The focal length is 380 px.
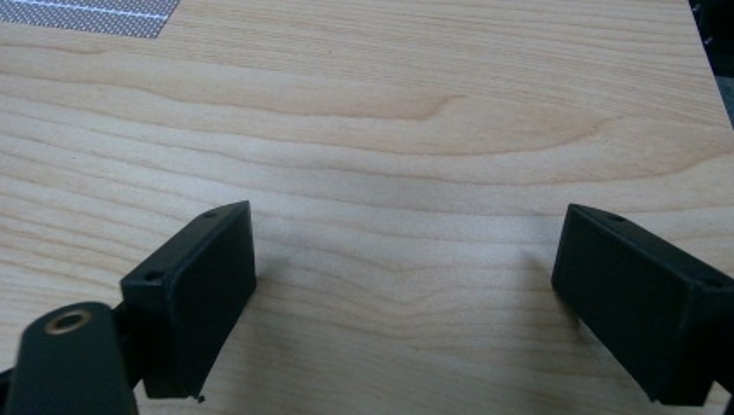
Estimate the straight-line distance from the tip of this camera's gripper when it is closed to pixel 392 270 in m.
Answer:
0.028

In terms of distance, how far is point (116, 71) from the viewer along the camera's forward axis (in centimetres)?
18.1

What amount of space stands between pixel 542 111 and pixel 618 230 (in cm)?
10.2

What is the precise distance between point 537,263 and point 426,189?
4.9 centimetres

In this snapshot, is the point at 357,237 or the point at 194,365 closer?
the point at 194,365

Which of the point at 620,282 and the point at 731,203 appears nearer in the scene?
the point at 620,282

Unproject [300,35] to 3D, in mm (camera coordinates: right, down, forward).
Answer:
(-34, -88, 192)

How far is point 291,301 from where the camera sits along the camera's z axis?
5.14 inches

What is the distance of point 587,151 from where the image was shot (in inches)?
6.23

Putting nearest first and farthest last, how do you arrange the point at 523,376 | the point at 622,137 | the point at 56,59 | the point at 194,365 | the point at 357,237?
the point at 194,365 → the point at 523,376 → the point at 357,237 → the point at 622,137 → the point at 56,59

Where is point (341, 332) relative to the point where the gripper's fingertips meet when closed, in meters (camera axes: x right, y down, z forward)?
(-0.017, 0.036, 0.014)

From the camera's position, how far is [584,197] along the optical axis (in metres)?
0.149

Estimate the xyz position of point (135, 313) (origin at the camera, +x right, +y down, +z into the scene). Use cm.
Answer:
(-4.0, 1.9, 6.5)

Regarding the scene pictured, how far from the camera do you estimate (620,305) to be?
0.261 feet

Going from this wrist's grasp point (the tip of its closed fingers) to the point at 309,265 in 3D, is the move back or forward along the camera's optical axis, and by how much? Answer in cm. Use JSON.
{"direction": "forward", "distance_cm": 2.4}

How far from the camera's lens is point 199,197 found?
5.88 inches

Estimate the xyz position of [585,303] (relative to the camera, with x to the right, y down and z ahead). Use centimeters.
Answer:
(5.3, 2.3, 9.1)

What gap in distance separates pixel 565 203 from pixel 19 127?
236 millimetres

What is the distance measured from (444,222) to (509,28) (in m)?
0.119

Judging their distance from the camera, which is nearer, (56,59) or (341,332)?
(341,332)

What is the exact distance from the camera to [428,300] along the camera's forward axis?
13.1 centimetres

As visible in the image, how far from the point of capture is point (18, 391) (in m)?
0.047

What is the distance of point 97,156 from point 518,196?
0.576 feet

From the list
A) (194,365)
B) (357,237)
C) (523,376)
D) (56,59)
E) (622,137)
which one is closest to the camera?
(194,365)

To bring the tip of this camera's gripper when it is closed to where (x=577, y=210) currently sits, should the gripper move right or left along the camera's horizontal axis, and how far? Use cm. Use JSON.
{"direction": "right", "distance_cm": 4.3}

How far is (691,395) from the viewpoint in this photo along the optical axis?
0.069 metres
